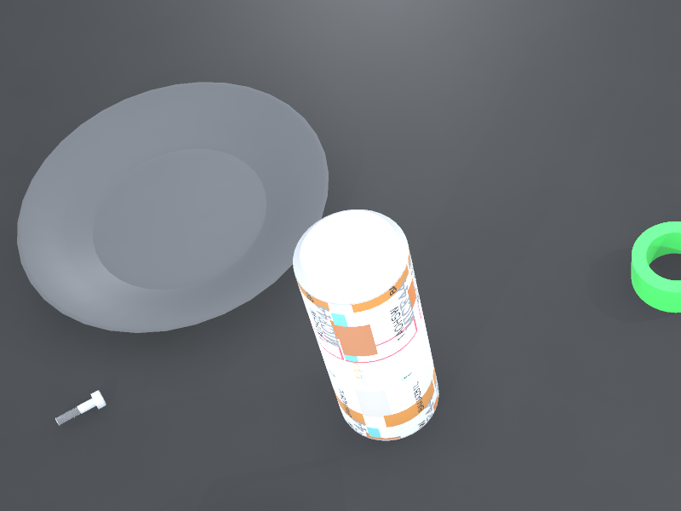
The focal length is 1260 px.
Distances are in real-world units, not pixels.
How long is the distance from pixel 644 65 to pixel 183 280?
0.315 meters

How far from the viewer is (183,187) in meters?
0.782

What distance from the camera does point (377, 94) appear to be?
807 mm

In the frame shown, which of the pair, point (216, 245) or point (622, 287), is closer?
point (622, 287)

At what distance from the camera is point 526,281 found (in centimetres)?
70.1

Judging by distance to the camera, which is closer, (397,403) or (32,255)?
(397,403)

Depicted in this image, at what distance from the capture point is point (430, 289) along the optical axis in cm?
70.9

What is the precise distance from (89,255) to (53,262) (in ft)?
0.075

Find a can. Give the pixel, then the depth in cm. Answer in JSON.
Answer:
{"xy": [369, 322], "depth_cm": 56.5}

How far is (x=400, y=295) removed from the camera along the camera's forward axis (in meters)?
0.565

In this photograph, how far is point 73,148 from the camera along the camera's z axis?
0.798m

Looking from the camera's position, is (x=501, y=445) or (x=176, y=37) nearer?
(x=501, y=445)

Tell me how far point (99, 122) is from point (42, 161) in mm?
49

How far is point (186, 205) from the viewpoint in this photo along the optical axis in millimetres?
773

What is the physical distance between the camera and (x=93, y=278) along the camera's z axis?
74.5cm

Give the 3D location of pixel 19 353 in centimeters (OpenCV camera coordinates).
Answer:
(-18.7, 5.7, 73.2)

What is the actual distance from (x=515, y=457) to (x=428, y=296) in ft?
0.367

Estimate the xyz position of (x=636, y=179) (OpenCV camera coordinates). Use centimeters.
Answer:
(17.2, -4.4, 73.1)
